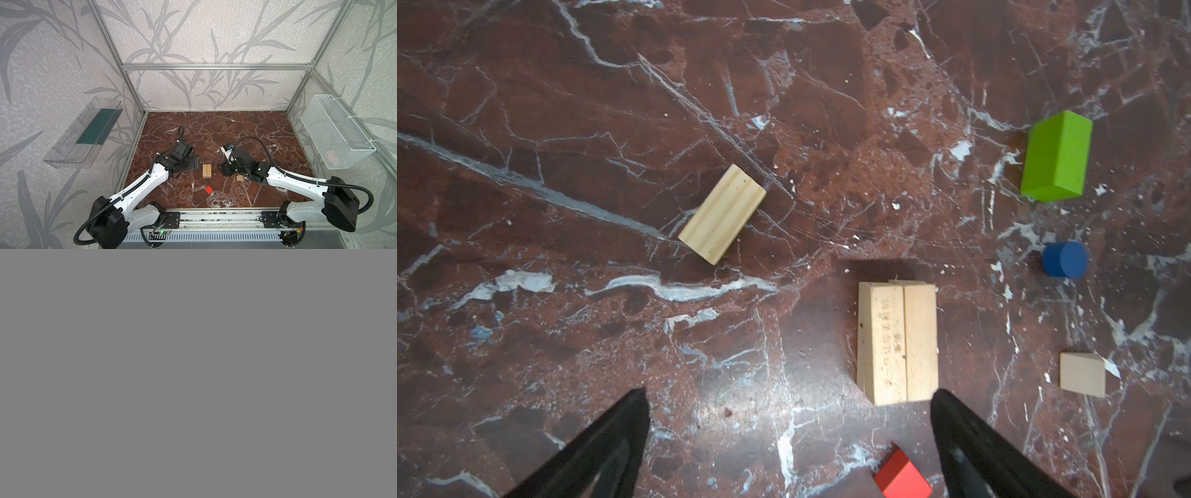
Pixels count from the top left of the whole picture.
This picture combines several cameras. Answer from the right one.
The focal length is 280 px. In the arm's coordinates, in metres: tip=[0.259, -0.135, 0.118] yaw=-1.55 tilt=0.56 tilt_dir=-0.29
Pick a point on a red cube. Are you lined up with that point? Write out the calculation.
Red cube: at (902, 475)
Going straight down, the gripper lands at: (759, 332)
Error right in the picture ~ 0.104 m
Error up in the picture ~ -0.100 m
Picture right, in the arm's axes = (cos(yaw), sin(yaw)) = (cos(-1.55), sin(-1.55)) = (0.021, -1.000)
Picture up, in the arm's axes = (-sin(yaw), cos(yaw)) = (1.000, 0.021)
Move = error right * picture right + error up * picture up = 0.104 * (0.021, -1.000) + (-0.100) * (1.000, 0.021) = (-0.098, -0.106) m
New position = tip + move = (0.259, -0.135) + (-0.098, -0.106) = (0.161, -0.241) m
Length of the move = sqrt((-0.098)**2 + (-0.106)**2) = 0.144 m
Lined up (within 0.02 m)? 0.144 >= 0.02, so no
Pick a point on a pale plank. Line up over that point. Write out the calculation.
Pale plank: at (722, 215)
Going straight down, the gripper lands at: (759, 332)
Error right in the picture ~ -0.027 m
Error up in the picture ~ 0.079 m
Picture right, in the arm's axes = (cos(yaw), sin(yaw)) = (cos(-1.55), sin(-1.55)) = (0.021, -1.000)
Picture up, in the arm's axes = (-sin(yaw), cos(yaw)) = (1.000, 0.021)
Move = error right * picture right + error up * picture up = -0.027 * (0.021, -1.000) + 0.079 * (1.000, 0.021) = (0.078, 0.029) m
New position = tip + move = (0.259, -0.135) + (0.078, 0.029) = (0.337, -0.106) m
Length of the move = sqrt(0.078**2 + 0.029**2) = 0.083 m
Lined up before the move (within 0.02 m)? 0.083 >= 0.02, so no
